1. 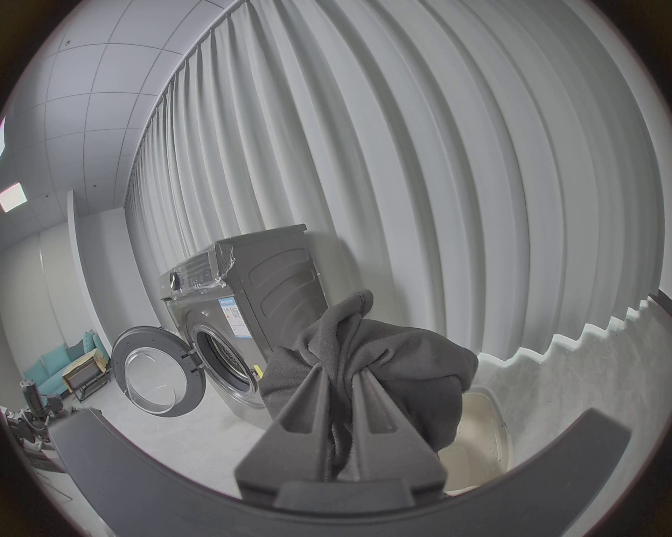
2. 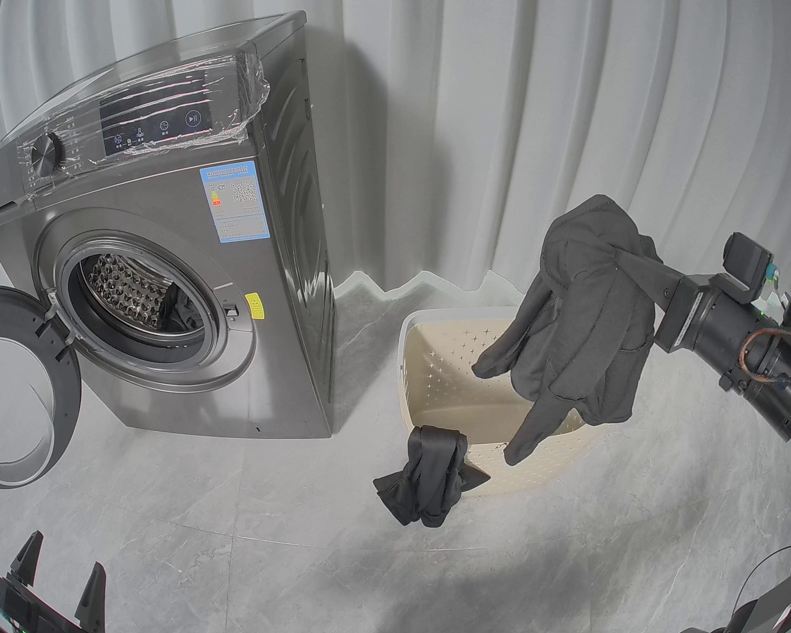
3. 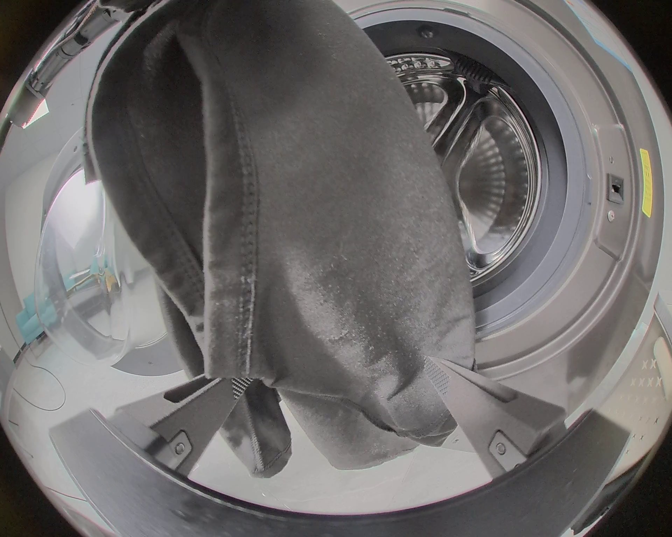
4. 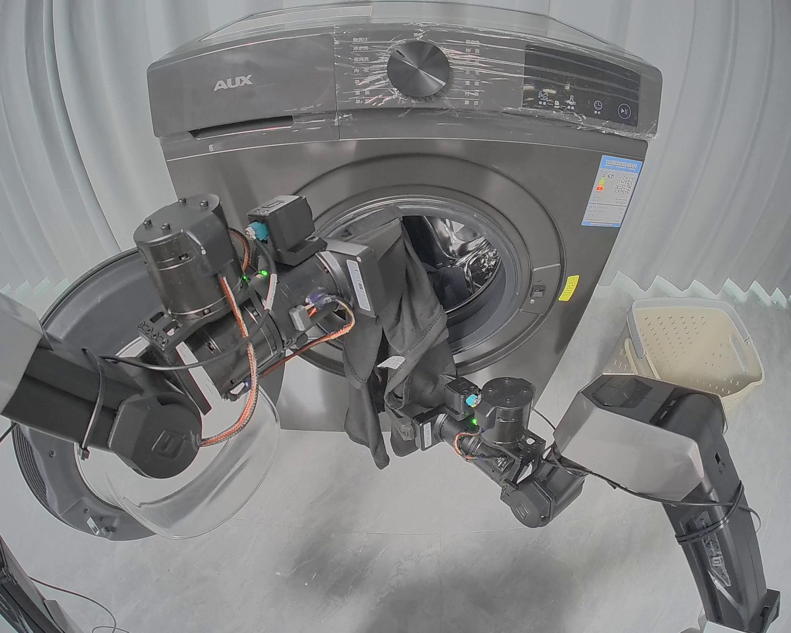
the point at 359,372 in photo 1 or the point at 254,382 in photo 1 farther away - The point at 254,382 in photo 1.
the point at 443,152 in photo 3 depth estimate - 0.301 meters.
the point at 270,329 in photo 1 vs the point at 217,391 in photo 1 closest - The point at 270,329 in photo 1.
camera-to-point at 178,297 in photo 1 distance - 0.503 meters.
